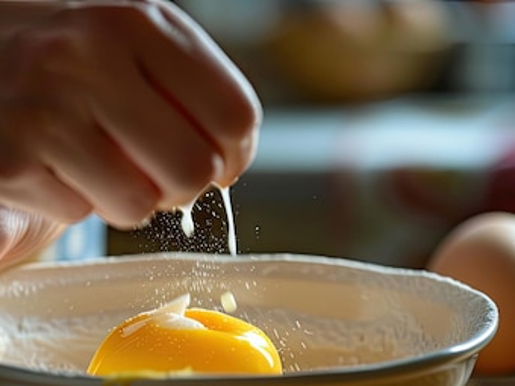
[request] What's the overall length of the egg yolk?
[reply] Approximately 5.2cm.
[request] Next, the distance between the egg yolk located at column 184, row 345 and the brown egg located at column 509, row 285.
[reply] That's roughly 24.0cm.
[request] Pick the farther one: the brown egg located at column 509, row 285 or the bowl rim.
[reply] The brown egg is further away.
